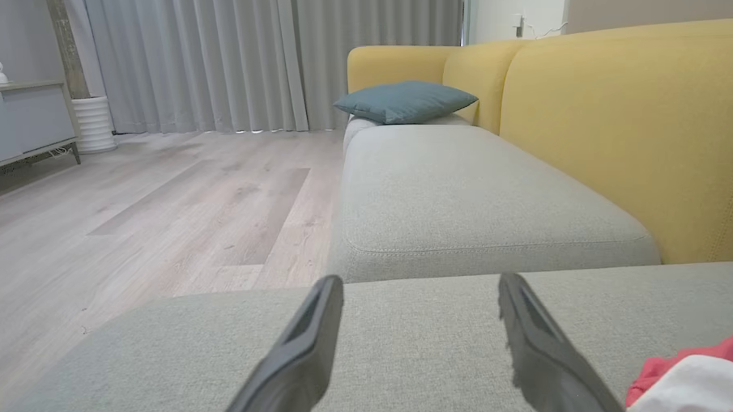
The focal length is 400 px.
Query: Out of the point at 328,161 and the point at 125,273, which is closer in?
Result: the point at 125,273
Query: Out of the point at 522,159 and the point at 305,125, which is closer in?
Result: the point at 522,159
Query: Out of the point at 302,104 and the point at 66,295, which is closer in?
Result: the point at 66,295
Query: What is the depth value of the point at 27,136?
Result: 237 cm
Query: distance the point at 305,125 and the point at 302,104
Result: 18 cm
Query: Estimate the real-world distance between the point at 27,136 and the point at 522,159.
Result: 263 cm
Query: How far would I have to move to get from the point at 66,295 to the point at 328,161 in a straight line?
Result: 167 cm
